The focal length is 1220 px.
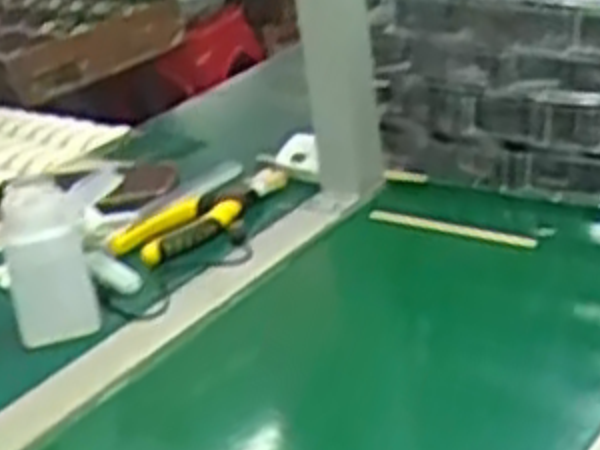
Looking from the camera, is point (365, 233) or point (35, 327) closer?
point (35, 327)

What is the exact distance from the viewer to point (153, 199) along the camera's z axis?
1.067 m

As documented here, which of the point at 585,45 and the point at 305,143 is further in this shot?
the point at 305,143

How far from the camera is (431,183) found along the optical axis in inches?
40.92

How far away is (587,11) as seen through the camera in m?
0.893

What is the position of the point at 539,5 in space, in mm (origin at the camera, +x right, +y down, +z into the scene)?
(181, -167, 912)

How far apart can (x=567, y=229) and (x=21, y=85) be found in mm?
1325

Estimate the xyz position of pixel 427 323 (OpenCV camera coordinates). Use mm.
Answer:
(113, 88, 1088)

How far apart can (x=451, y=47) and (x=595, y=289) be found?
23.0cm

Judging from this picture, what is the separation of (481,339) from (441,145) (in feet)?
0.577

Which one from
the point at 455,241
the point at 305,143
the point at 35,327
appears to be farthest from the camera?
the point at 305,143

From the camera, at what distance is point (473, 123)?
39.74 inches

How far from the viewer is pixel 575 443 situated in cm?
113.7

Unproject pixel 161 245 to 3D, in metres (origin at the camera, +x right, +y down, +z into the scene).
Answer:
(-0.107, 0.015, 0.953)

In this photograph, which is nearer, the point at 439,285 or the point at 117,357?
the point at 117,357

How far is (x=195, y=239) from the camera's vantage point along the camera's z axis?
3.132 feet

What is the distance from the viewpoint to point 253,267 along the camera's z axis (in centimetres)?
92.5

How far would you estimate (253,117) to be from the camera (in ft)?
3.835

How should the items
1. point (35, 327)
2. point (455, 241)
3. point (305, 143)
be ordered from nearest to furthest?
point (35, 327) → point (455, 241) → point (305, 143)

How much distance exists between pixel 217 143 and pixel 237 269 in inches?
11.37

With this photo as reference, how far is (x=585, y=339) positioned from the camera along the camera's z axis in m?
1.020

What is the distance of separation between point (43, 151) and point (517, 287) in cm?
54.5

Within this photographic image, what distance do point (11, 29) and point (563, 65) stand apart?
1540 mm
